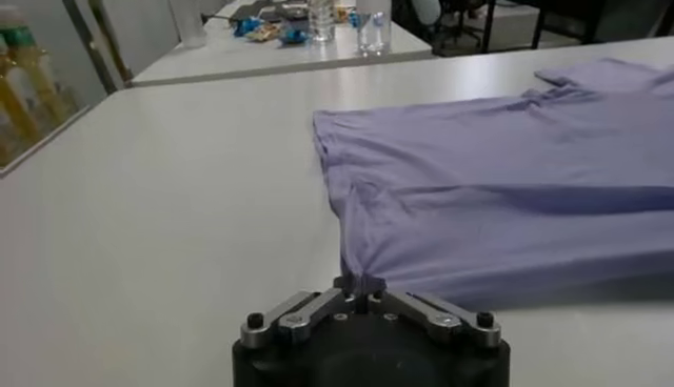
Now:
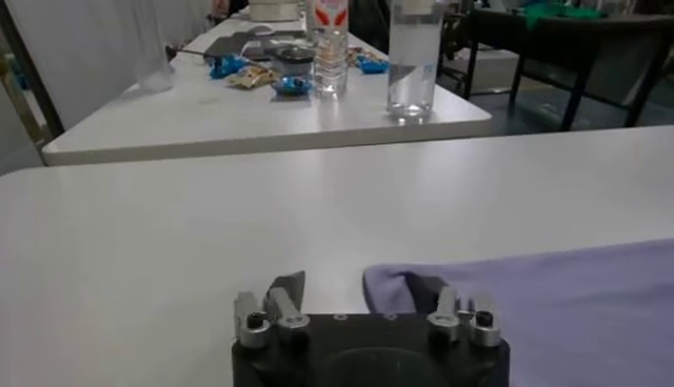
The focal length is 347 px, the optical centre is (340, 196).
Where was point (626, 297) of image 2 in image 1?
[442, 120]
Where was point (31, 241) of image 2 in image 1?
[141, 116]
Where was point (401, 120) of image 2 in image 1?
[365, 54]
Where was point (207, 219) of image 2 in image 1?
[232, 104]
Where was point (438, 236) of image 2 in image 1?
[358, 104]
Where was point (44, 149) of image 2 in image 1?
[132, 82]
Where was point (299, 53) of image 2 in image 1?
[301, 12]
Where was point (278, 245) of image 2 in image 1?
[270, 112]
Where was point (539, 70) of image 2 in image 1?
[559, 24]
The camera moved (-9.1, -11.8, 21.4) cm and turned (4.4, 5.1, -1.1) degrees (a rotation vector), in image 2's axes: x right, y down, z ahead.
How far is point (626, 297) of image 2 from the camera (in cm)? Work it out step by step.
Match in image 1: (442, 120)
Lens distortion: small
With the camera's turn undone = (442, 120) rotated by (-4.4, -5.1, 1.1) degrees = (409, 150)
Shift in x = 409 - 626 = -217 px
Pixels from centre = 409 - 340 = 69 px
Depth = (focal length × move right - pixels from centre × move ahead) / shift = (347 × (-9.1) - 69 × 21.4) / (-217) = (-3157.7 - 1476.6) / (-217) = -4634.3 / (-217) = 21.4 cm
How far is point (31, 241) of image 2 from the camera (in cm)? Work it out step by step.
Match in image 1: (141, 116)
Lens distortion: small
With the camera's turn undone = (141, 116) rotated by (-4.4, -5.1, 1.1) degrees = (103, 136)
Shift in y = 136 - 241 = -105 px
Pixels from centre = 136 - 196 = -60 px
Depth = (focal length × move down - pixels from centre × move ahead) / shift = (347 × (-11.8) - (-60) × 21.4) / (-105) = (-4094.6 - (-1284)) / (-105) = -2810.6 / (-105) = 26.8 cm
